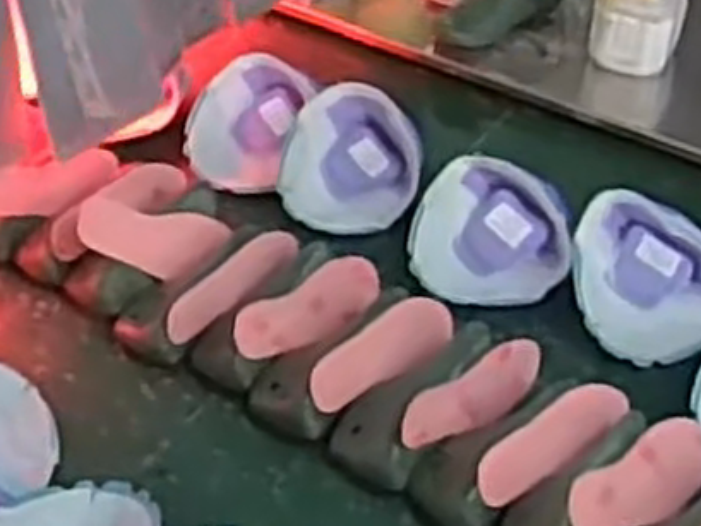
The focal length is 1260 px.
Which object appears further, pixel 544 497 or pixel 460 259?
pixel 460 259

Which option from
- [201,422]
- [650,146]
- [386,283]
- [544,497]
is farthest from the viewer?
[650,146]

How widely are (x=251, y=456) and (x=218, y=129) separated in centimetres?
37.1

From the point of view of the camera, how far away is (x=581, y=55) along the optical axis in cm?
132.1

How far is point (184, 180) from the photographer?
1119 millimetres

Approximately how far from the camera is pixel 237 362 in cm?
96.1

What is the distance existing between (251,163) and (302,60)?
23.8cm

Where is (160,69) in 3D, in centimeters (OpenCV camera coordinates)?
(-18.0, -18.3, 117.0)

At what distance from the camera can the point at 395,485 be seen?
0.91 meters

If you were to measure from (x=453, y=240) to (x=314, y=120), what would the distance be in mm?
177

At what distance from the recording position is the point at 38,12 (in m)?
0.92

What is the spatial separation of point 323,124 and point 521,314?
258 mm

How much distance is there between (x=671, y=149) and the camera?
1262 millimetres

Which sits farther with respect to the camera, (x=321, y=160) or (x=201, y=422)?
(x=321, y=160)

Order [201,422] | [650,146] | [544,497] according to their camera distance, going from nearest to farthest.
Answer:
[544,497] < [201,422] < [650,146]

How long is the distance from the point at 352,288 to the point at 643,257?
246mm

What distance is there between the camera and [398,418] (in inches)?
35.54

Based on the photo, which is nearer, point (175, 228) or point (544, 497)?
point (544, 497)

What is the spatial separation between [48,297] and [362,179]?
30.9 cm

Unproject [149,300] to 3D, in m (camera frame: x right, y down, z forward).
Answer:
(-0.165, 0.031, 1.029)

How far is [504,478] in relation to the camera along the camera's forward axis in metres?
0.88

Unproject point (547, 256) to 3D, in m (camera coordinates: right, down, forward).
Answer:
(0.163, -0.007, 1.072)

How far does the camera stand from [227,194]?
1.16 meters
